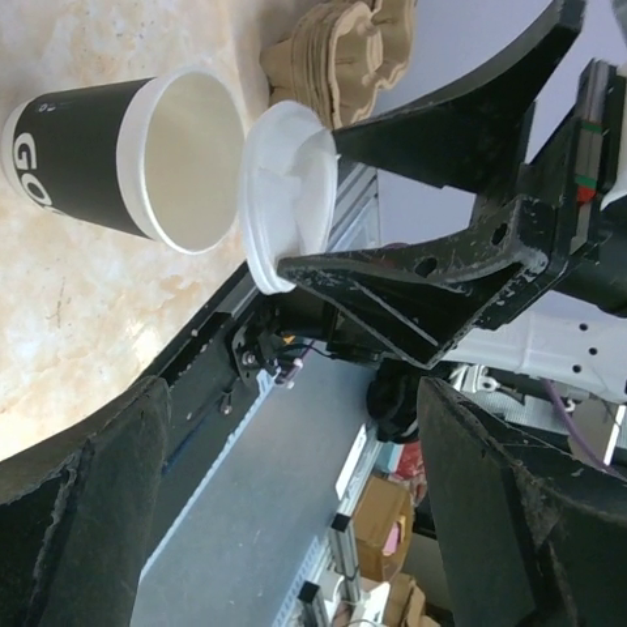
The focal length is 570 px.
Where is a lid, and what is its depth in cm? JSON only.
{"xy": [288, 169], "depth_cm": 24.4}
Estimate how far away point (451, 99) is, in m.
0.24
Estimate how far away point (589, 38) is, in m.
0.61
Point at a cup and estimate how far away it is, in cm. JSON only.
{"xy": [122, 150], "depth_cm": 24.5}
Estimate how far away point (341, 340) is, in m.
0.54
